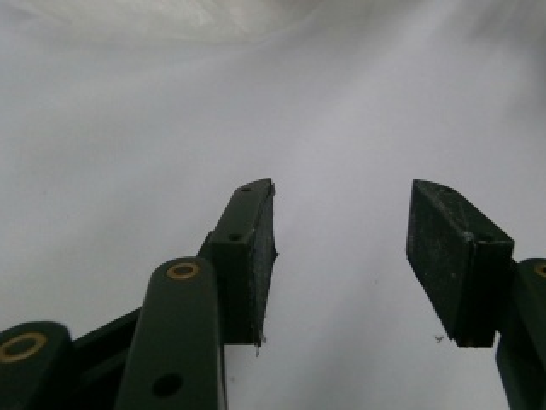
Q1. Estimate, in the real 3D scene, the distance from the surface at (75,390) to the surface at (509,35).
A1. approx. 33.7 cm

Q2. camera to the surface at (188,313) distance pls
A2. approx. 6.2 cm

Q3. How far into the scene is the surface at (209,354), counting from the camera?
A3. approx. 5.4 cm

